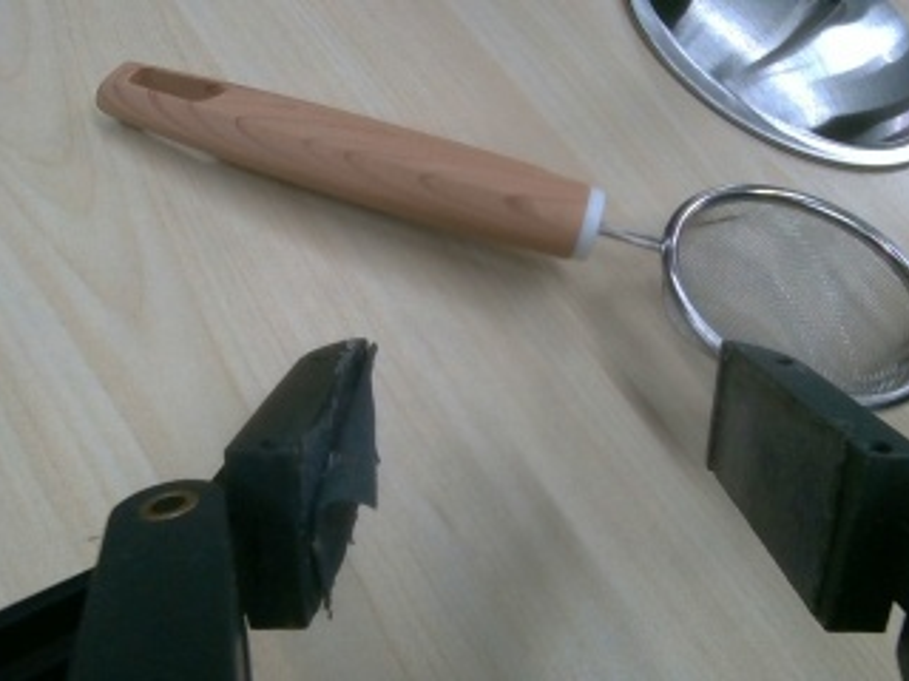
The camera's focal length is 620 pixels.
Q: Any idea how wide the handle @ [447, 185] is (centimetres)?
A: 1.9 cm.
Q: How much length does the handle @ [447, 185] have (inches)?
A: 4.8 in.
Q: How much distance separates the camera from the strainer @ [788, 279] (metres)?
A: 0.179 m.
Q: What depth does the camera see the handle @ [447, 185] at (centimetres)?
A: 14.0 cm.
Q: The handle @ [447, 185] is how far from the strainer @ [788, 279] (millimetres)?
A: 106 mm.
